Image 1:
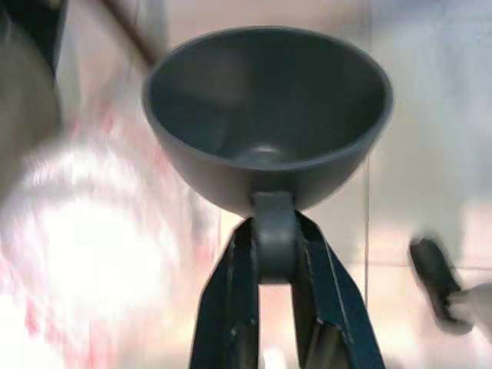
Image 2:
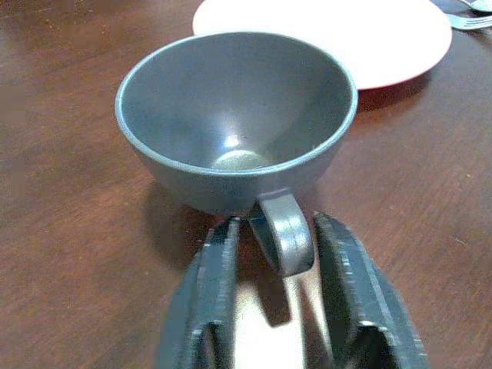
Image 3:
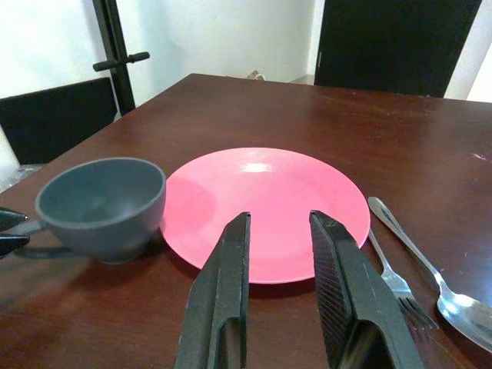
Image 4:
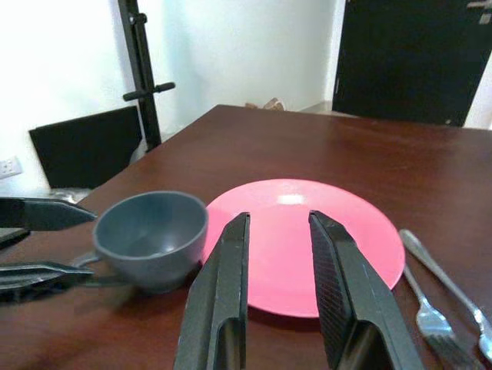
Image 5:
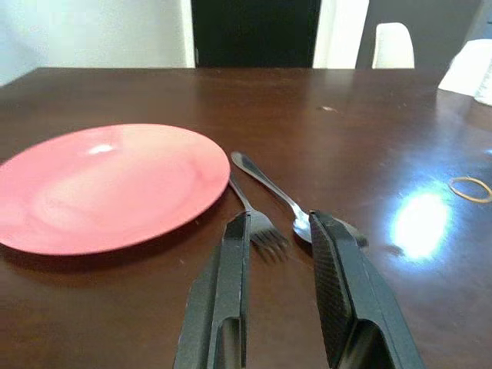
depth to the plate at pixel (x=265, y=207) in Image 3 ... 34.3 centimetres.
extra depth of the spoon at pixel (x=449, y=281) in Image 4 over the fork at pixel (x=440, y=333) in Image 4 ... 4.2 centimetres.
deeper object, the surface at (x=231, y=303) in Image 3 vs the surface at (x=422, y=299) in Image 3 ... The surface at (x=422, y=299) in Image 3.
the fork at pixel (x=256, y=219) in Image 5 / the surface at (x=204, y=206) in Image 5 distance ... 4.8 centimetres.
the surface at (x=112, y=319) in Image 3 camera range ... 23.5 centimetres.
